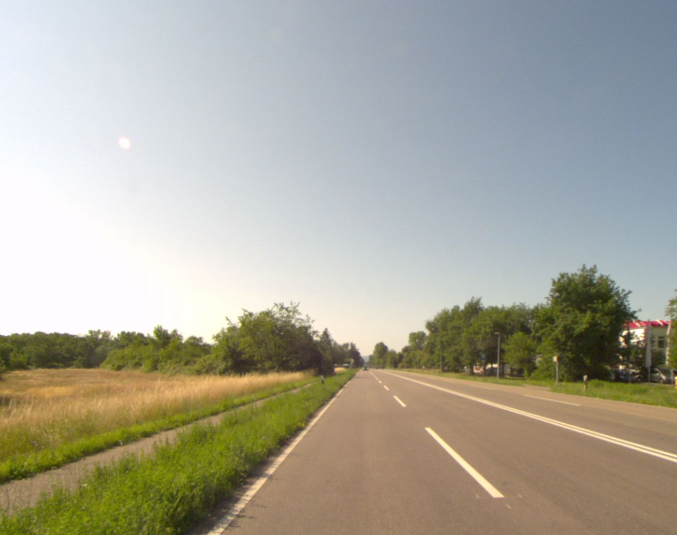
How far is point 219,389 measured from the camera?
20676 millimetres

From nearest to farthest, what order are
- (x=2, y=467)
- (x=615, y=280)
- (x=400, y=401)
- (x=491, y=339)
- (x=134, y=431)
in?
(x=2, y=467)
(x=134, y=431)
(x=400, y=401)
(x=615, y=280)
(x=491, y=339)

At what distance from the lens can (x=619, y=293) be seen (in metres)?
42.7

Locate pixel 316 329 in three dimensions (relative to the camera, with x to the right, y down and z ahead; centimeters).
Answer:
(-272, 850, 6358)

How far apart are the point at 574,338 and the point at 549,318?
12.8 feet

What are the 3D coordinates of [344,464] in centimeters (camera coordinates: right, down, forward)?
(13, 333, 752)

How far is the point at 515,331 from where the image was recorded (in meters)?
56.9

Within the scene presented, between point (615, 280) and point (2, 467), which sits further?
point (615, 280)

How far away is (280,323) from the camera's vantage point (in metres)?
68.2

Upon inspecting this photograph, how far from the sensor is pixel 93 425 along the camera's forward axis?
36.9ft

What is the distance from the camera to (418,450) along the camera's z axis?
8.39 m

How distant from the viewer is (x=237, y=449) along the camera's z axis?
6991 mm

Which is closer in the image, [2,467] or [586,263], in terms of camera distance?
[2,467]

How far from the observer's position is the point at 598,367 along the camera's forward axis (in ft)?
143

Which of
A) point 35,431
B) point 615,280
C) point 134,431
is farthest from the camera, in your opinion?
point 615,280

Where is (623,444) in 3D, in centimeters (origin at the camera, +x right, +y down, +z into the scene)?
(558, 338, 840)

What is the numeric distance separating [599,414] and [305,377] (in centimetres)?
3694

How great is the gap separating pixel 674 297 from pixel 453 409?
195 ft

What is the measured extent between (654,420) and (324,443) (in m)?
9.71

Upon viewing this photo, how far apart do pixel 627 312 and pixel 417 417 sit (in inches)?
1374

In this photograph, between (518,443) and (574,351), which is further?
(574,351)

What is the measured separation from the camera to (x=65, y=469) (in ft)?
26.5

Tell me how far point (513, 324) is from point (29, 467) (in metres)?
64.9
